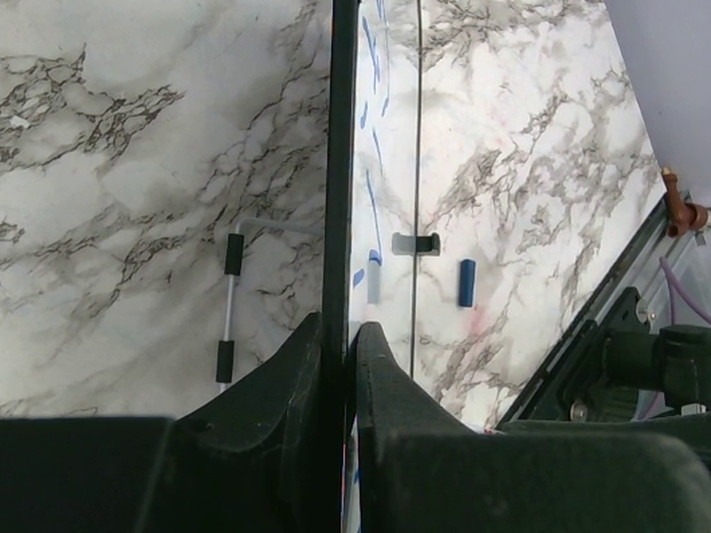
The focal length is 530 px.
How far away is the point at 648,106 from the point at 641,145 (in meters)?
0.064

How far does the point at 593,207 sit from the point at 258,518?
63.1 centimetres

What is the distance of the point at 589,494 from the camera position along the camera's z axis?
0.031 meters

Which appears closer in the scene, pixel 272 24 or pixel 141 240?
pixel 141 240

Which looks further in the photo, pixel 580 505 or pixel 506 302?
pixel 506 302

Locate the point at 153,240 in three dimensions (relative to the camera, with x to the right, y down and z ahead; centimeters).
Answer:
(-12.1, -1.5, 31.6)

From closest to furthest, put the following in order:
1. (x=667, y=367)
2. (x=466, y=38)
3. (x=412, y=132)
(x=412, y=132) → (x=466, y=38) → (x=667, y=367)

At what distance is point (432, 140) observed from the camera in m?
0.459

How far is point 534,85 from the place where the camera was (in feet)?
1.810

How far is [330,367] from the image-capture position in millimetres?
114

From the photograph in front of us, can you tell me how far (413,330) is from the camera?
1.434 ft

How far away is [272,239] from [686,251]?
660mm

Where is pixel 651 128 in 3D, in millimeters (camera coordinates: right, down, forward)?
(412, -192, 721)

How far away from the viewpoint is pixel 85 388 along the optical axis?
291mm

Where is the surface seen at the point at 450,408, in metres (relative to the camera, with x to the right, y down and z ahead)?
(0.083, 0.125, 0.459)

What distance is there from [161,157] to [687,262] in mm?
743

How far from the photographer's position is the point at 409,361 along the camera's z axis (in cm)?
43.1

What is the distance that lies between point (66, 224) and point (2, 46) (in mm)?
97

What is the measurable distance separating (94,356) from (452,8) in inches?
16.39

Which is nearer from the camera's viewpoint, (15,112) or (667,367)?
(15,112)

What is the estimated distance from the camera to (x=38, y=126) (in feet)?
0.927

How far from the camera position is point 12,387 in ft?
0.891

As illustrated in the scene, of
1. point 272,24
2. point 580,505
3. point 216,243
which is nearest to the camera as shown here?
point 580,505
